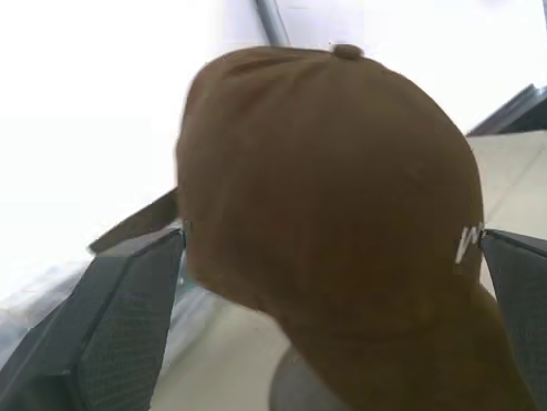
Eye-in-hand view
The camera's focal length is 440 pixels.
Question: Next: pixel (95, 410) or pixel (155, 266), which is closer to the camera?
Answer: pixel (95, 410)

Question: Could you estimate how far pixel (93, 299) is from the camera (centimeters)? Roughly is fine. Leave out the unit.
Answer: 7

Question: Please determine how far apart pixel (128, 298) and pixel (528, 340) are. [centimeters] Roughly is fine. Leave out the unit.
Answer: 7

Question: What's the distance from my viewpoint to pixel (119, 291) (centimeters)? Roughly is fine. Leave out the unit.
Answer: 7

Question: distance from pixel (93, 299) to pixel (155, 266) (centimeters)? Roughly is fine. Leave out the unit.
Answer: 2

